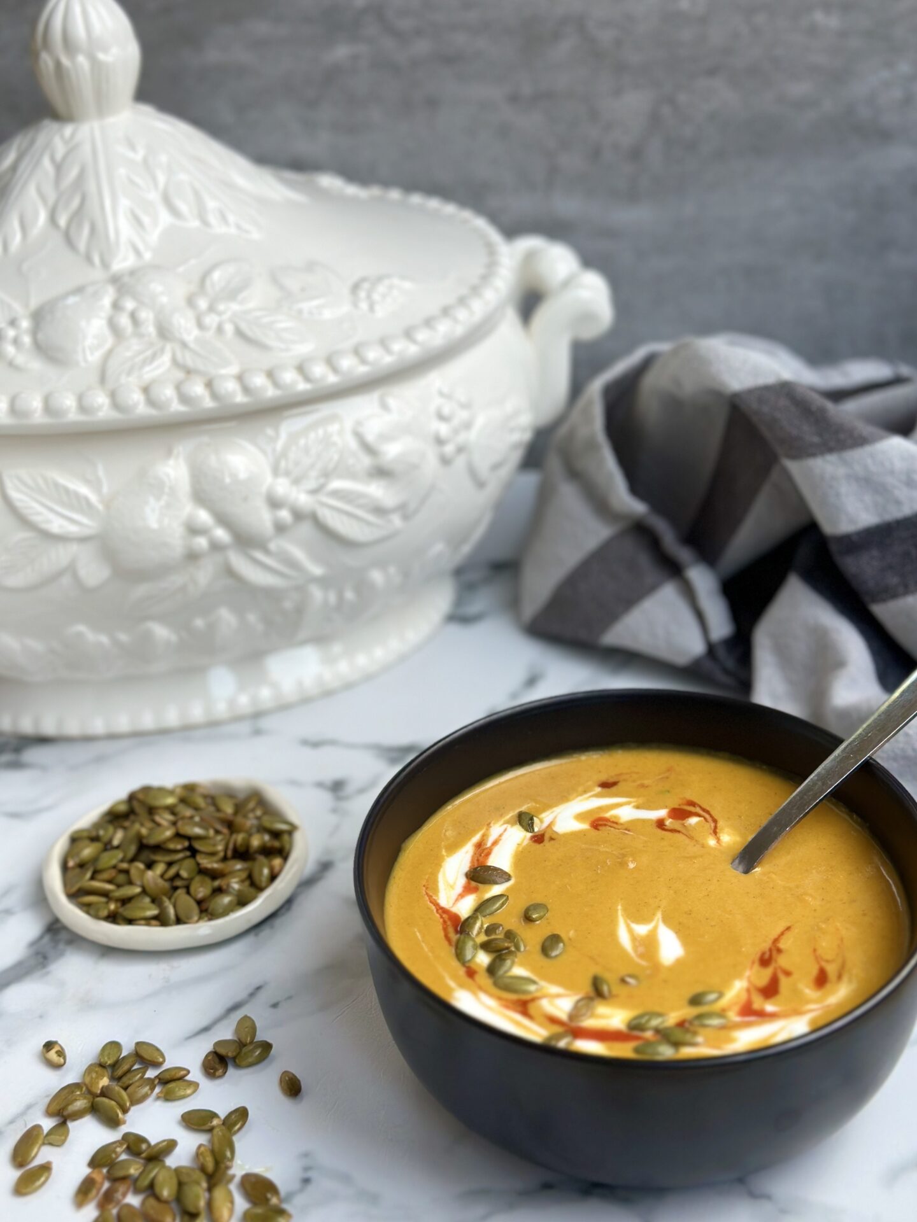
**Question:** Depth to the tureen handle at (556, 313), please. (in cm) Digits only.
**Answer:** 78.1

**Question:** Camera distance of the small white oval dish (cm)? Digits only.
**Answer:** 62.6

**Question:** Judging by depth only, is the spot at (203, 1014) nearer to the viewer than the spot at (198, 736)? Yes or no?
**Answer:** Yes.

